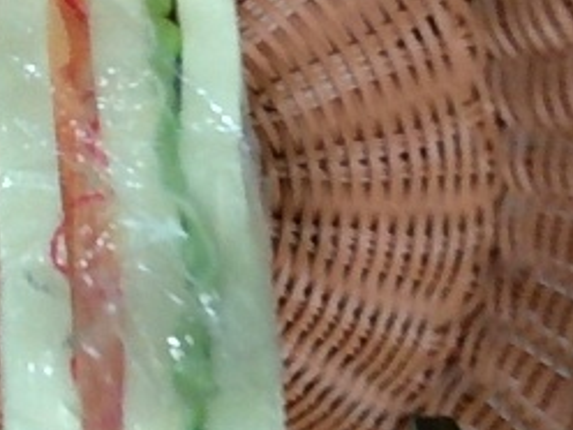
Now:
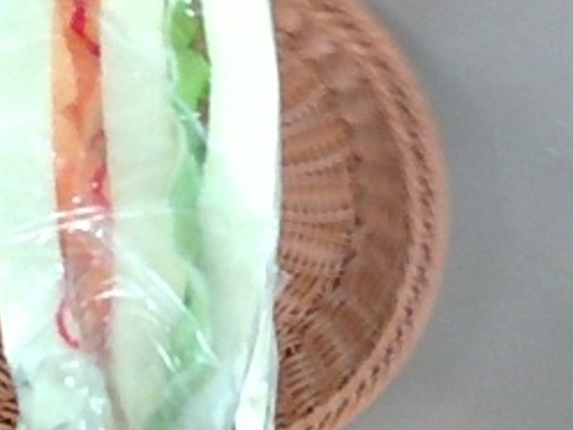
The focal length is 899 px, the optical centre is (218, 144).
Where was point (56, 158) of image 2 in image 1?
moved
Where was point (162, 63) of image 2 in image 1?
moved
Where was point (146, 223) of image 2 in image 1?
moved
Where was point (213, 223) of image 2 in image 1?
moved
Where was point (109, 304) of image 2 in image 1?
moved
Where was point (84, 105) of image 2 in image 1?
moved
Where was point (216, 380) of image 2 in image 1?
moved
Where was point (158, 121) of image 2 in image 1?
moved
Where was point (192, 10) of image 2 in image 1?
moved
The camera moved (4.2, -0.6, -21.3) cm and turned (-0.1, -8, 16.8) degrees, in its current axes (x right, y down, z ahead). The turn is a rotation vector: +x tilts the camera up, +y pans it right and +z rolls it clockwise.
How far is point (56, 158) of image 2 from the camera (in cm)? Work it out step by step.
Same point in image 1: it moved, so can't triangulate
Depth by eye: about 13.5 cm
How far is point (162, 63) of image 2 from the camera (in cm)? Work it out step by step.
Same point in image 1: it moved, so can't triangulate
Depth by eye: about 14.1 cm
